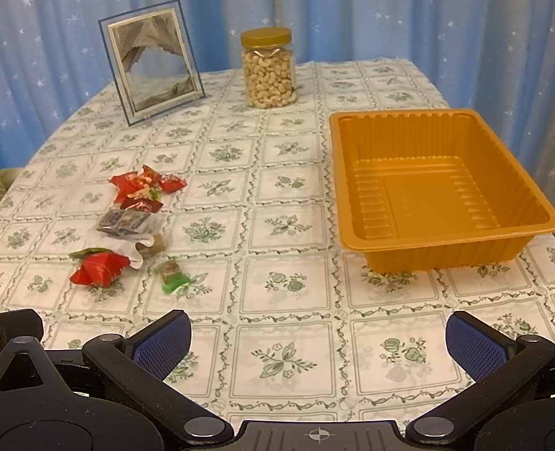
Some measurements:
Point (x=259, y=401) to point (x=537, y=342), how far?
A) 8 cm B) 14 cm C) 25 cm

C

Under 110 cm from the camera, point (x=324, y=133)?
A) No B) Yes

B

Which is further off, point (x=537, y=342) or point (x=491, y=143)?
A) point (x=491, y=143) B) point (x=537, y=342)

A

